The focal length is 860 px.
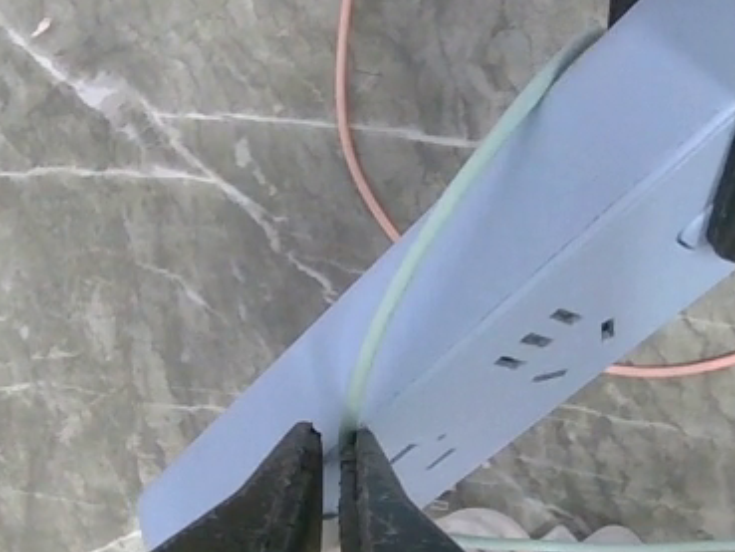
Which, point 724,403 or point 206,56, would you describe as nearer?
point 724,403

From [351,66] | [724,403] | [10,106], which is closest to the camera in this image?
[724,403]

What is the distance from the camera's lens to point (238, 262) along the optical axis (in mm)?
288

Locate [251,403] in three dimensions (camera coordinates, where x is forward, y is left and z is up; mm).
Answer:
(168, 23, -25)

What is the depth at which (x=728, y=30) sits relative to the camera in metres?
0.120

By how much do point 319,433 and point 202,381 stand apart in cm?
15.4

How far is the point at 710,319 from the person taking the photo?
0.261 m

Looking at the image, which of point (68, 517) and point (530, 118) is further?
point (68, 517)

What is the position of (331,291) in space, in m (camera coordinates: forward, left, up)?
(0.282, 0.012, -0.006)

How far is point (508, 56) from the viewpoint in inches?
10.75

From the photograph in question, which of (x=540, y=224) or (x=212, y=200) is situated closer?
(x=540, y=224)

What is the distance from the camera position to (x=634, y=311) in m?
0.146

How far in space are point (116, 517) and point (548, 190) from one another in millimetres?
222

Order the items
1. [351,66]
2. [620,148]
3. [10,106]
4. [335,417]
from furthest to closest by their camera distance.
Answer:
[10,106] → [351,66] → [335,417] → [620,148]

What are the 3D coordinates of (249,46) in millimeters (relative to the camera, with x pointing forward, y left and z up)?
(288, 38, 74)

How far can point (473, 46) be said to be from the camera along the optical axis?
0.275 meters

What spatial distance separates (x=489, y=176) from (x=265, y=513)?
0.217ft

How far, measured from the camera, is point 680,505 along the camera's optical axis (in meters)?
0.261

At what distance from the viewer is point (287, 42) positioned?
0.286 metres

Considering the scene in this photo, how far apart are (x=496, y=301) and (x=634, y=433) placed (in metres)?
0.152

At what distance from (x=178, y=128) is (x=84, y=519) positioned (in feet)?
0.456

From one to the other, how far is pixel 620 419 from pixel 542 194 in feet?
0.507

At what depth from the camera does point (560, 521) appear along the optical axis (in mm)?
268
